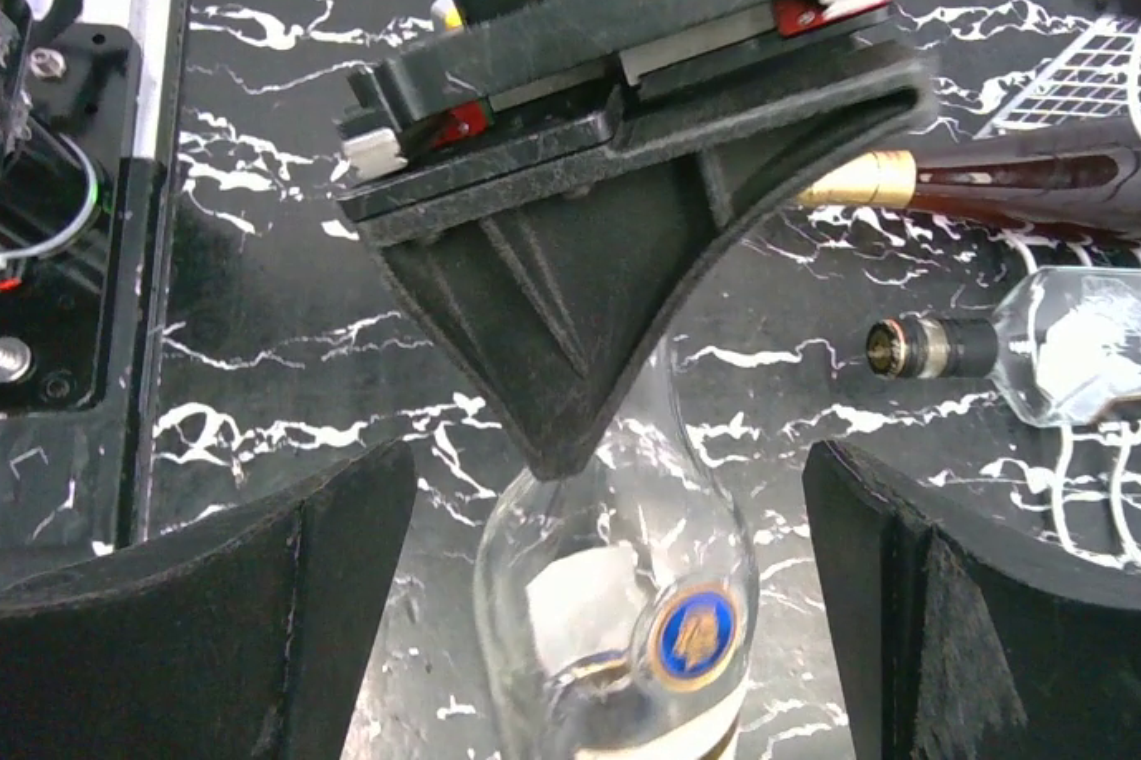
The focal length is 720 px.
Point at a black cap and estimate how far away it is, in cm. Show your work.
Pixel: (918, 346)
Edge pixels: (866, 346), (997, 350)
Size in the image = sqrt((997 - 866)^2 + (350 - 346)^2) = 131 px
Actual size ≈ 6.2 cm
Depth = focal length * actual size / size in the image = 720 * 6.2 / 131 = 34.1 cm
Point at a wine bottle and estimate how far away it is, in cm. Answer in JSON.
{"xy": [1088, 358], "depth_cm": 34.9}
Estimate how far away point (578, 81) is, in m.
0.127
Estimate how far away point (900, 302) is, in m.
0.408
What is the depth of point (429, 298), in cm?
13.9
